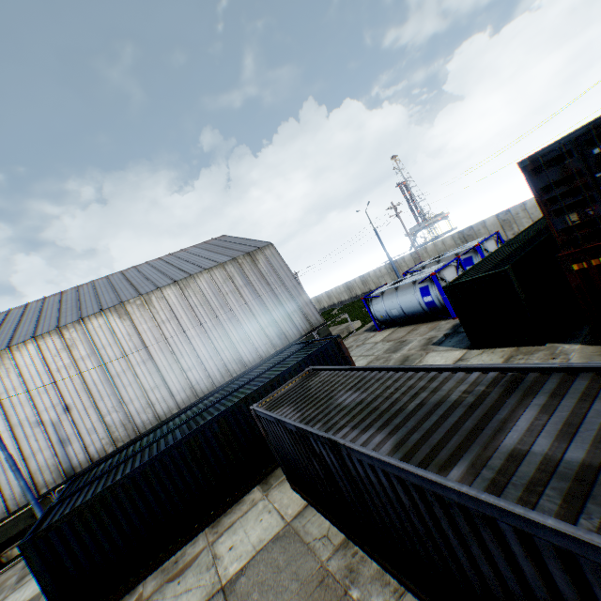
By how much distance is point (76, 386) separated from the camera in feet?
67.9

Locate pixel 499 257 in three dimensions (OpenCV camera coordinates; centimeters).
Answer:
(864, -186, 1307)

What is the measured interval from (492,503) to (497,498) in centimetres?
7

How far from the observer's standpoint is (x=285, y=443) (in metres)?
8.23

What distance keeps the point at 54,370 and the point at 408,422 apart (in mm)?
24600

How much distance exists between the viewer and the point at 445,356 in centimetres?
1352

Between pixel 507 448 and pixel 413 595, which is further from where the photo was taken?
pixel 413 595

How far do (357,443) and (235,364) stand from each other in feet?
68.3

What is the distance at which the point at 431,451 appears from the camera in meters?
3.96

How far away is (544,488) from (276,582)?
6734mm

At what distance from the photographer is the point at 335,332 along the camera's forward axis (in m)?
29.5

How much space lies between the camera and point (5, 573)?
14.9m

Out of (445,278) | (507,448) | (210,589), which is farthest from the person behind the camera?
(445,278)

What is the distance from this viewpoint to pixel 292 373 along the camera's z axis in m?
12.6

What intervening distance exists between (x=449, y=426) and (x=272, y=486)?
8419mm

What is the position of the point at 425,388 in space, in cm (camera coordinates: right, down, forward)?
(233, 163, 559)

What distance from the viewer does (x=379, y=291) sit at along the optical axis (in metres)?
21.8

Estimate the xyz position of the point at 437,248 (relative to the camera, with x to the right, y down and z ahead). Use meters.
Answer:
(16.06, -6.12, 35.31)

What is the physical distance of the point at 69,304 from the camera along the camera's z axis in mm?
26562

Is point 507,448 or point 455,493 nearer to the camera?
point 455,493

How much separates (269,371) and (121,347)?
46.4 ft

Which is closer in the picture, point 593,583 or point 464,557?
point 593,583

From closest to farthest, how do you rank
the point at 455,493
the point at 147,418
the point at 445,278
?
the point at 455,493
the point at 445,278
the point at 147,418
